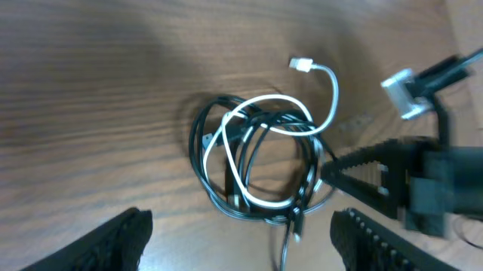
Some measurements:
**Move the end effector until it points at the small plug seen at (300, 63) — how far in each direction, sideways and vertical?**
right: 7.1cm and up: 2.0cm

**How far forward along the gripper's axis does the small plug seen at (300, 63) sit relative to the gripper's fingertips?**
23.8cm

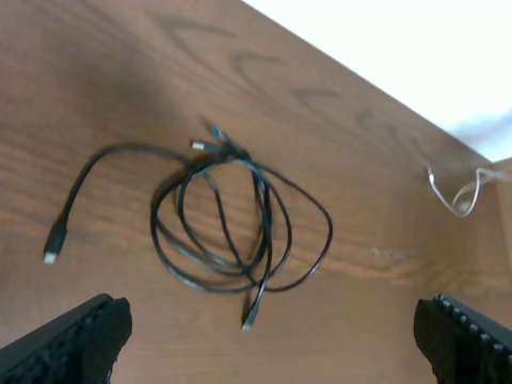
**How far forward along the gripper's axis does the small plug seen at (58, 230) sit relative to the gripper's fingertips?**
15.7cm

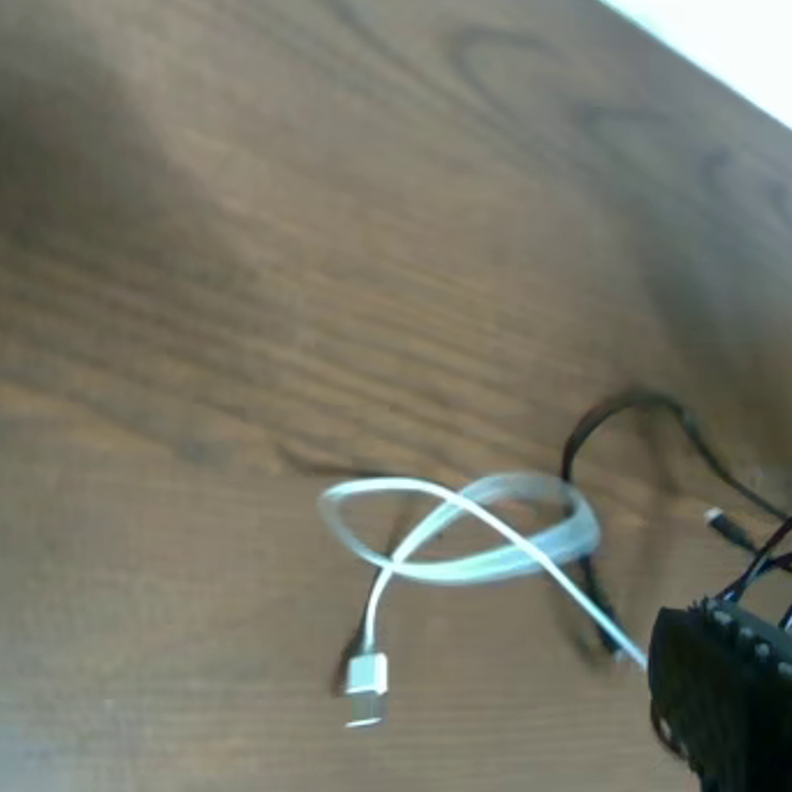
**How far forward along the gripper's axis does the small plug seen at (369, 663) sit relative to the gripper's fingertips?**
15.0cm

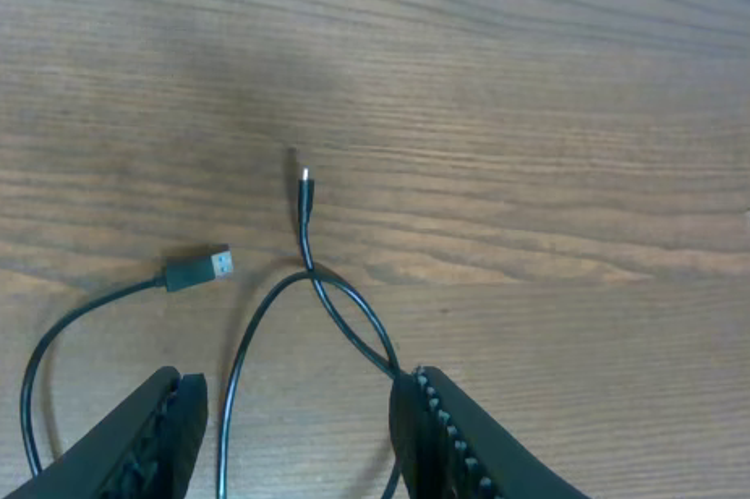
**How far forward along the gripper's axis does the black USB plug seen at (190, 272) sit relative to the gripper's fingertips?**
18.0cm

